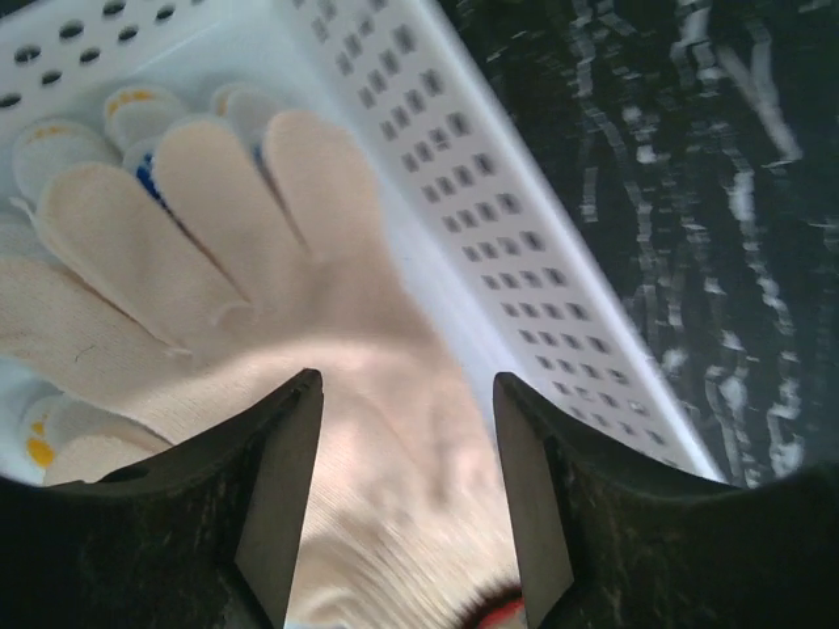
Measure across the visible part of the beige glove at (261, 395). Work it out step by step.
Actual size ≈ 13.5 cm
Endpoints: (51, 481), (429, 327)
Size in the image = √((429 − 51)² + (481 − 327)²) = 408 px
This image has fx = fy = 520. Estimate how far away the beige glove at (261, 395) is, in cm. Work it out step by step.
Distance from the camera = focal length × actual size ÷ size in the image = 520 × 13.5 ÷ 408 = 17.2 cm
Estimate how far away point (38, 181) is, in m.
0.176
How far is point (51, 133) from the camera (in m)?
0.181
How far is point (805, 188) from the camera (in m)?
0.299
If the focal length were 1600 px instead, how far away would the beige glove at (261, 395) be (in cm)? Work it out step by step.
Distance from the camera = focal length × actual size ÷ size in the image = 1600 × 13.5 ÷ 408 = 52.9 cm
